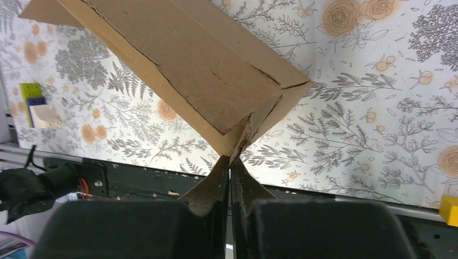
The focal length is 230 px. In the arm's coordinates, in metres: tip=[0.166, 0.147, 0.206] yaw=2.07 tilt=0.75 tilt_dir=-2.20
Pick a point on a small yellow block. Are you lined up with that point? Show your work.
Small yellow block: pixel (447, 216)
Spot straight below the gripper: (284, 116)
Gap right in the image ≈ 0.195 m
Gap up in the image ≈ -0.105 m
Image right, in the arm's axes = (cos(yaw), sin(yaw)) = (cos(2.07), sin(2.07)) = (-0.479, 0.878)
Image up, in the arm's axes = (-sin(yaw), cos(yaw)) = (-0.878, -0.479)
Move = gap right × image right + gap up × image up = 0.195 × (-0.479, 0.878) + (-0.105) × (-0.878, -0.479) = (-0.001, 0.222) m
Goal = tip + move = (0.166, 0.147) + (-0.001, 0.222) = (0.165, 0.369) m
Distance to move = √((-0.001)² + 0.222²) = 0.222 m
Lined up (within 0.02 m)? 0.222 ≥ 0.02, so no
